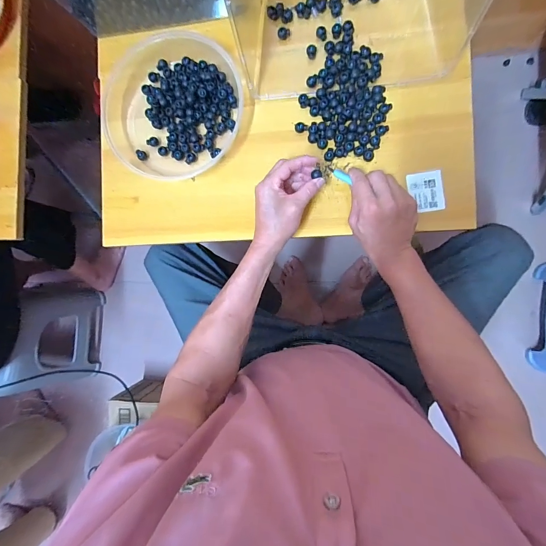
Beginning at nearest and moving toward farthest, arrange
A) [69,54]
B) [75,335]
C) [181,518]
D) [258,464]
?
1. [181,518]
2. [258,464]
3. [69,54]
4. [75,335]

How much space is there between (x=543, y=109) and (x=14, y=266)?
1.463 metres

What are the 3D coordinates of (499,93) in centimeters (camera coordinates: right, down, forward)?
(69.9, -55.6, 93.3)

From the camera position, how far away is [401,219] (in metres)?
0.402

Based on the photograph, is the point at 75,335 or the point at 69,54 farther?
the point at 75,335

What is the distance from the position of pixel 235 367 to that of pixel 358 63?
482 mm

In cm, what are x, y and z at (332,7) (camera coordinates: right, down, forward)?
(9.0, -40.9, 46.1)

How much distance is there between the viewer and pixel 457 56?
435 mm

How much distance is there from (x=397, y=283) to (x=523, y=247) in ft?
0.882

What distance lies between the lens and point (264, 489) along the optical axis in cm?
21.4

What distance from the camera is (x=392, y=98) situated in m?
0.454

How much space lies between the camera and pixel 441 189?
1.454ft

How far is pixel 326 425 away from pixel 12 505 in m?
1.564

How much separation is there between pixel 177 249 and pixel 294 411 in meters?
0.446

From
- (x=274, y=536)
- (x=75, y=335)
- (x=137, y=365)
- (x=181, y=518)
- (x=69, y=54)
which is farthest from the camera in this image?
(x=137, y=365)

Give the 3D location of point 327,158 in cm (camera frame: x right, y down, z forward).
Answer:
(8.4, -17.7, 46.2)

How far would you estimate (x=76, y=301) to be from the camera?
3.113 feet

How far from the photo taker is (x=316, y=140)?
0.465m

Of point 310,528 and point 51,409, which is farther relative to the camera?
point 51,409

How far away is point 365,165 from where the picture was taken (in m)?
0.461

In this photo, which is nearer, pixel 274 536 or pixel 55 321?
pixel 274 536

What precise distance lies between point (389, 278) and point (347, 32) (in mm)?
382

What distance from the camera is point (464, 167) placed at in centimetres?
43.7
